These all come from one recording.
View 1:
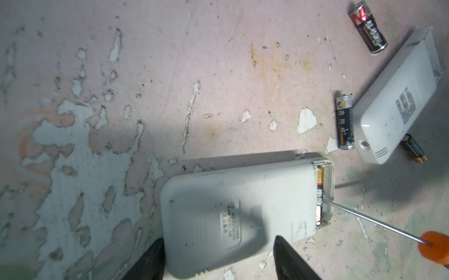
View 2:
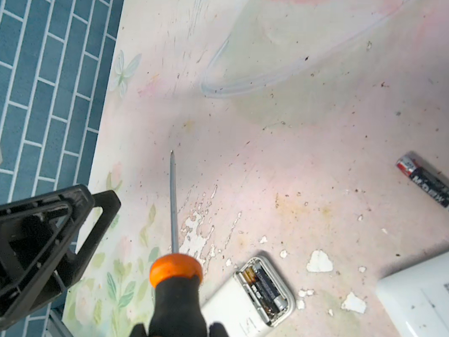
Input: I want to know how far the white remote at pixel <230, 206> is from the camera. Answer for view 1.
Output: 0.091 meters
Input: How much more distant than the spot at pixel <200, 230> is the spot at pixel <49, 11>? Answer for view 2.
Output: 0.207 meters
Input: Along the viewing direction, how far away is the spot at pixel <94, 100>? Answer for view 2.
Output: 0.637 meters
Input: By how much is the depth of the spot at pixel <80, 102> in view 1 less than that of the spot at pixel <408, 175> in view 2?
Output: 0.146 meters
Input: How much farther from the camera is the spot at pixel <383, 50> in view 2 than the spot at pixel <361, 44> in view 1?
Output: 0.123 meters
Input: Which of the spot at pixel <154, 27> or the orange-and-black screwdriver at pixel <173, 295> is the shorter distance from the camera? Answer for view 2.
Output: the orange-and-black screwdriver at pixel <173, 295>
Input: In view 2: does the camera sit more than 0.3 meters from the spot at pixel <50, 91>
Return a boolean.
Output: true
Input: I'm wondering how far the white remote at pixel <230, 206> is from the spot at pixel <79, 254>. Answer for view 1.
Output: 0.086 meters
